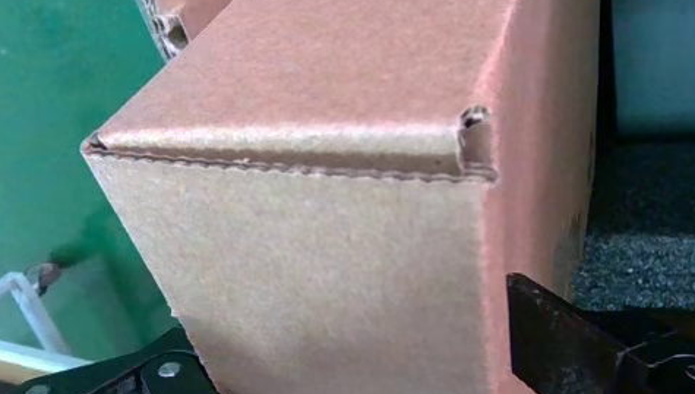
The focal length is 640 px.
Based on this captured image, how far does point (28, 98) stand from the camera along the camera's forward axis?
61.16 inches

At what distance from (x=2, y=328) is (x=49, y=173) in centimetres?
53.2

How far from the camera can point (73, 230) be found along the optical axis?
5.901 feet

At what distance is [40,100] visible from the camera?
1.541 meters

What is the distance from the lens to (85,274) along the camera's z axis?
1899 mm

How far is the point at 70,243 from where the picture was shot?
184.5cm

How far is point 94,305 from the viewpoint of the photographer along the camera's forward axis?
1966 mm

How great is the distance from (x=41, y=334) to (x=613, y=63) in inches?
74.32

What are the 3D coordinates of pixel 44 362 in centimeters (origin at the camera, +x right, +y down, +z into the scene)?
(-65.4, 35.8, 136.0)

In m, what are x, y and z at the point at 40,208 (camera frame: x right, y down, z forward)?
(-0.860, 0.036, 1.807)

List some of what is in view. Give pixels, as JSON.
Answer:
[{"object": "small cardboard box", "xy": [356, 235]}]

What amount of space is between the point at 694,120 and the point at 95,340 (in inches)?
82.26

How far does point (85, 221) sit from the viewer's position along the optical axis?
5.751 feet

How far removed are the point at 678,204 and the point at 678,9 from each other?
97 mm

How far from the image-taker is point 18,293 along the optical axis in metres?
1.785
